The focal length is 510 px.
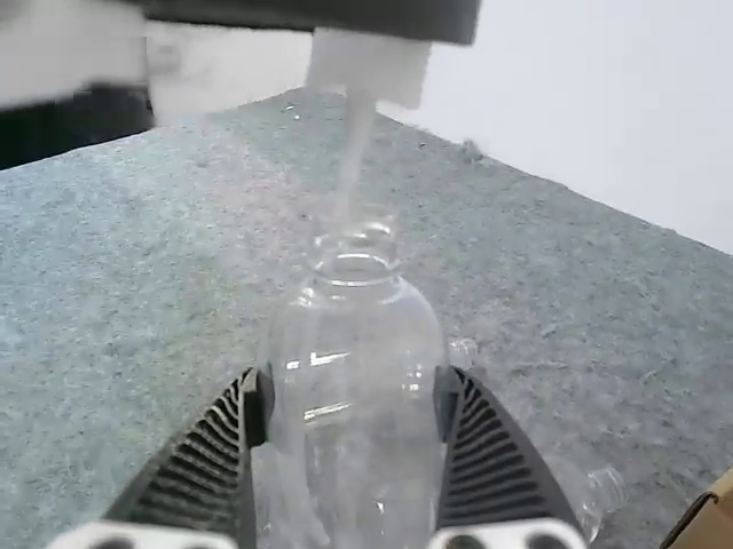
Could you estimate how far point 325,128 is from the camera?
55.4 centimetres

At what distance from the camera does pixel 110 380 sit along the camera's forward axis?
0.289m

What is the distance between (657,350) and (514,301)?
0.341 feet

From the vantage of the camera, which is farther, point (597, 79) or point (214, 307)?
point (597, 79)

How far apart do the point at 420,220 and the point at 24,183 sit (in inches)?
13.56

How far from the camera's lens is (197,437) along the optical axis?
9.6 centimetres

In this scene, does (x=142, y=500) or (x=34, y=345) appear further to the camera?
(x=34, y=345)

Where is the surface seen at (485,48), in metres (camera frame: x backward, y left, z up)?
(-0.568, -0.118, 0.249)

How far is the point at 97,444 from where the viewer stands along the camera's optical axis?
0.260m

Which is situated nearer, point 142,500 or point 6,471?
point 142,500

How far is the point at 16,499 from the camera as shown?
0.782 ft

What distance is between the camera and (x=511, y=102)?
0.577 m

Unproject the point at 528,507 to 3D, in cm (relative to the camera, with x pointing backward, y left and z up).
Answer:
(-8.2, -2.4, -3.7)

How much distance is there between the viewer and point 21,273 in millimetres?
356

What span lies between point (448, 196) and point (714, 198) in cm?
25.4

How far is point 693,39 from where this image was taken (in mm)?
452

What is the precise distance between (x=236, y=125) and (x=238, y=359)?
31.5 centimetres
